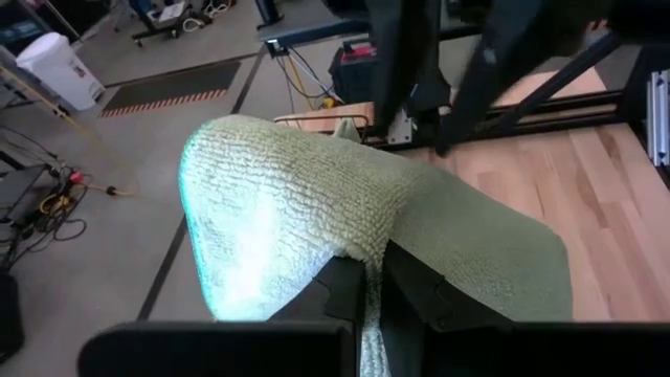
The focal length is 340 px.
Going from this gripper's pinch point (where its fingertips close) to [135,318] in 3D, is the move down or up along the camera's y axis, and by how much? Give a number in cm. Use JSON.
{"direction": "down", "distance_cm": 62.9}

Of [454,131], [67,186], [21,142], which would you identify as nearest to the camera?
[454,131]

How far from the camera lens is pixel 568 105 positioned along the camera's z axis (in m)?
0.677

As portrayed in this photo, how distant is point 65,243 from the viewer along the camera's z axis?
223.6 cm

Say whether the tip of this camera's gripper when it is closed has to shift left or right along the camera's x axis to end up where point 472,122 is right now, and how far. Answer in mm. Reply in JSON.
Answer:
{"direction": "right", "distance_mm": 49}

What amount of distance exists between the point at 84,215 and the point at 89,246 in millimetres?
339

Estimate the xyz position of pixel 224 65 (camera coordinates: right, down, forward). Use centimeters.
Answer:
(-106.2, -118.4, 316.3)

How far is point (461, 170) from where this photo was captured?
676mm

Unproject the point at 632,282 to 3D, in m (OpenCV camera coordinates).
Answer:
(0.416, 0.127, 0.473)

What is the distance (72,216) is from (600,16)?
3.017m

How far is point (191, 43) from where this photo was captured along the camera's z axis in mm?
3677

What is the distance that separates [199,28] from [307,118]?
3.766 meters

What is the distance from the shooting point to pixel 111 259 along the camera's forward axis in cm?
203.0

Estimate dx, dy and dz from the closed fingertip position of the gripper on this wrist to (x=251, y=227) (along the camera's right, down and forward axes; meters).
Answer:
(-0.035, -0.008, -0.010)

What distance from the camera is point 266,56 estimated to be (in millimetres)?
3040

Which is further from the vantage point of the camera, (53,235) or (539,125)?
(53,235)

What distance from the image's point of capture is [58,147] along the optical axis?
3074mm

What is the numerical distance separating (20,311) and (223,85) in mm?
2079

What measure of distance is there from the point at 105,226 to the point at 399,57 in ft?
8.586

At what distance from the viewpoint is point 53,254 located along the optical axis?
2.196m

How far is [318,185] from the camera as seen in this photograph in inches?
3.67

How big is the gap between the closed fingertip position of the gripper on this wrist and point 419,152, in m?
0.654

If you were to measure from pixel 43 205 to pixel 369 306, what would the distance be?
10.612 ft

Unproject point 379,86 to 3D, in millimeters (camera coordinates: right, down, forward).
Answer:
(19, -49, 159)

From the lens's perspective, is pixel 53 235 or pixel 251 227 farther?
pixel 53 235

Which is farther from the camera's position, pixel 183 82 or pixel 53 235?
pixel 183 82

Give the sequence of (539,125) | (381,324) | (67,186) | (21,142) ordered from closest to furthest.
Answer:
(381,324) → (539,125) → (67,186) → (21,142)
